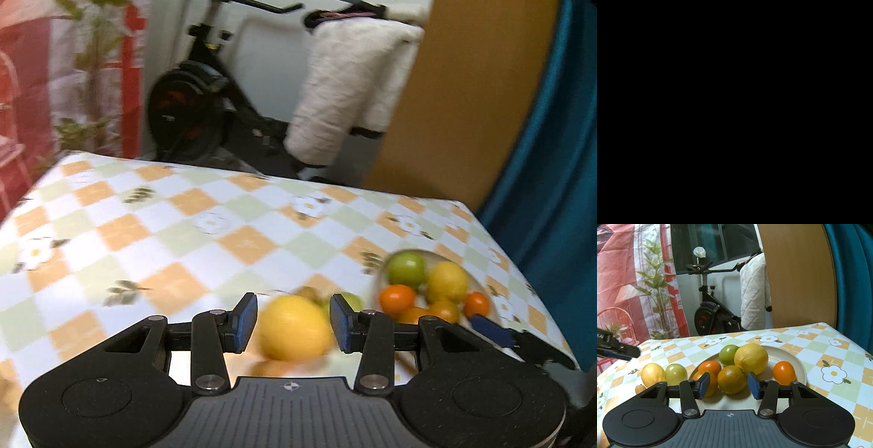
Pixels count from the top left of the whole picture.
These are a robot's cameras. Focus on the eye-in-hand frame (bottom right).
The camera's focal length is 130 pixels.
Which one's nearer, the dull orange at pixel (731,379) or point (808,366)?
It looks like the dull orange at pixel (731,379) is nearer.

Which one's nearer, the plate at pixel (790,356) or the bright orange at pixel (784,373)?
It looks like the bright orange is nearer.

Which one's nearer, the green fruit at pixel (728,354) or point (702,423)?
It looks like point (702,423) is nearer.

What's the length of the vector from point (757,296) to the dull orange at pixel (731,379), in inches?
It's about 25.6 in.

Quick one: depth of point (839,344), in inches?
It's about 9.8 in away.

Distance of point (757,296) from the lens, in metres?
Estimated at 0.709 m.

